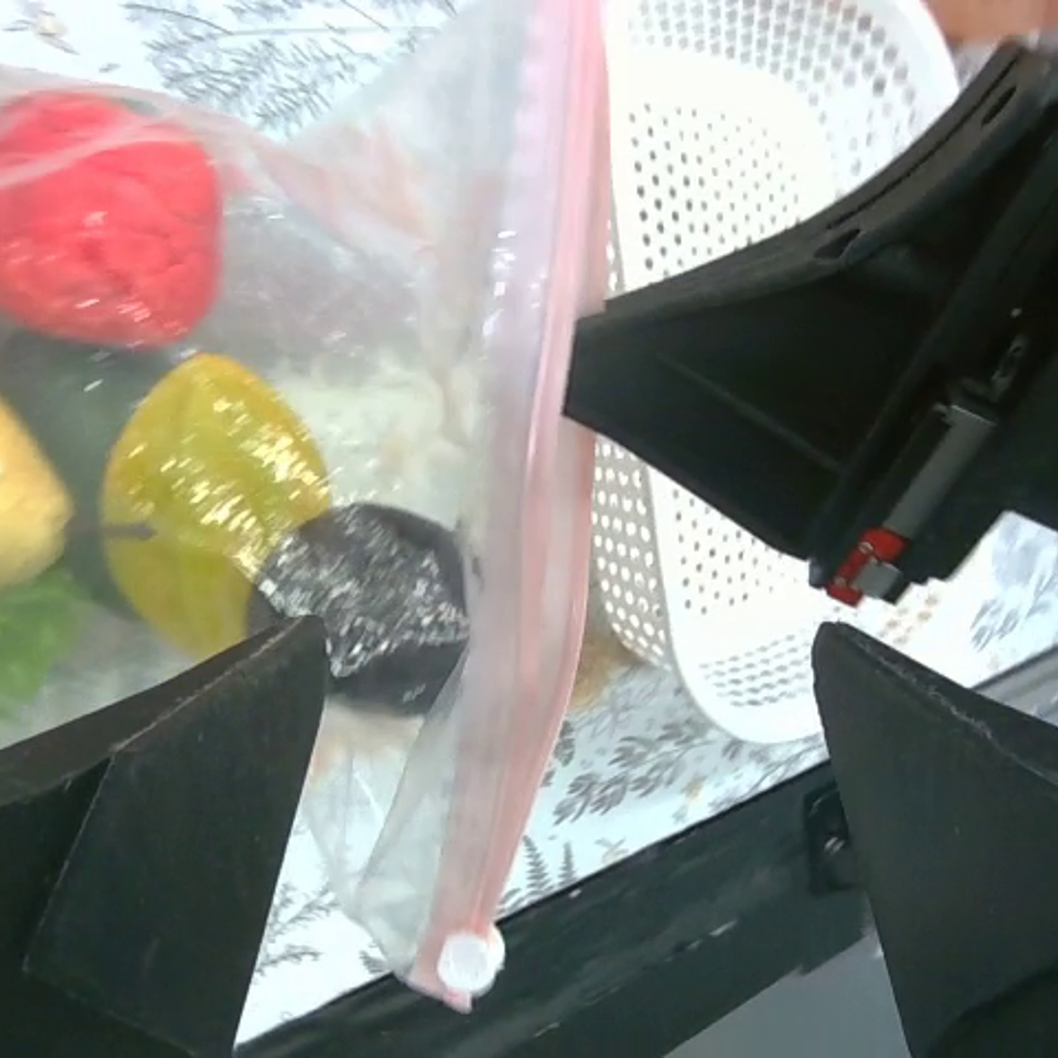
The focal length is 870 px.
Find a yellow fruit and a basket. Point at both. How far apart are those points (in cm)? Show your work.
Yellow fruit: pixel (212, 468), depth ≈ 23.4 cm
Basket: pixel (757, 109), depth ≈ 47.7 cm
Difference in the image plane ≈ 29.6 cm
Depth difference = 47.7 − 23.4 = 24.3 cm
Total distance = √(difference in the image plane² + depth difference²) = √(29.6² + 24.3²) = 38.3 cm
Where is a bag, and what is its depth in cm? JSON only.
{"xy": [228, 380], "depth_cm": 24.3}
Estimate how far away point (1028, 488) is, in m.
0.164
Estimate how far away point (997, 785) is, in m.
0.085
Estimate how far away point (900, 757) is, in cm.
11.0
